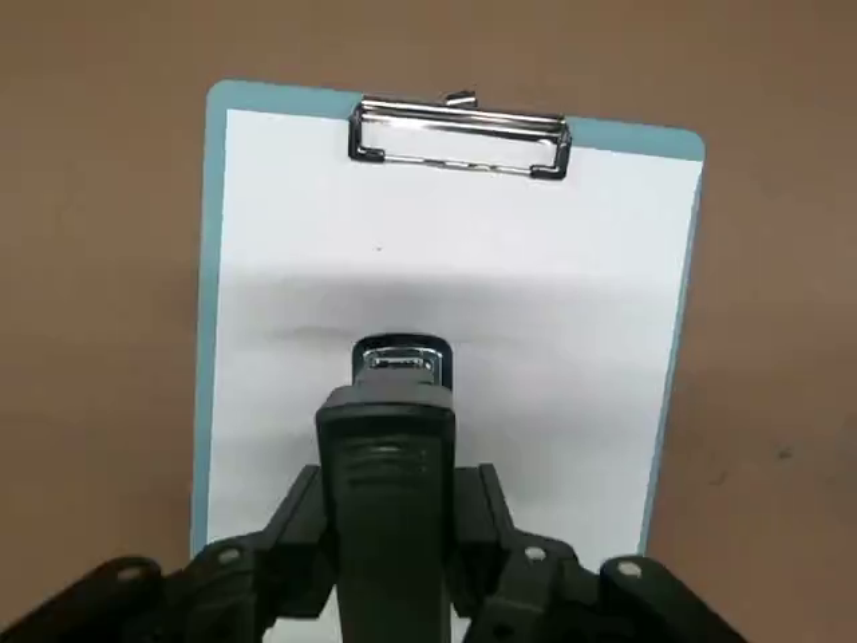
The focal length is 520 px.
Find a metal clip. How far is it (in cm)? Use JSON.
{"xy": [459, 114], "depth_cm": 22.3}
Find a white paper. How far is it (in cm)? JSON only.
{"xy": [549, 281], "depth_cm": 23.7}
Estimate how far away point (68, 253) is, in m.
0.229
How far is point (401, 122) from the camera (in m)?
0.223
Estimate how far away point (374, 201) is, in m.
0.229
